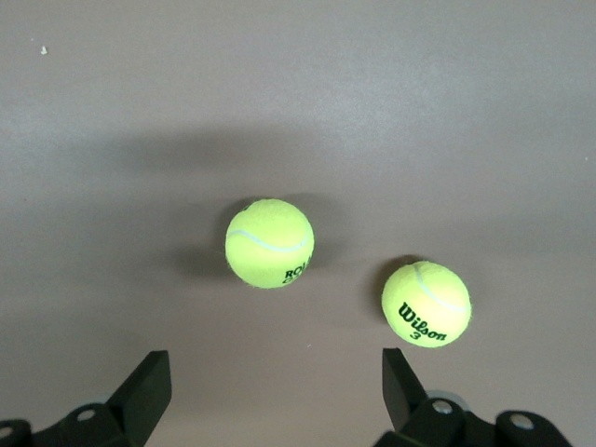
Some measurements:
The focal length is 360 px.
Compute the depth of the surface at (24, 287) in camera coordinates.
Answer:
It's 12.3 inches away.
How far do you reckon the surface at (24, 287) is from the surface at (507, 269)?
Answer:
My estimate is 16.9 inches.
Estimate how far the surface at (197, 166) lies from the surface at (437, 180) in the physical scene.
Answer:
7.8 inches
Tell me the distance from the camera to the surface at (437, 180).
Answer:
11.8 inches or so.
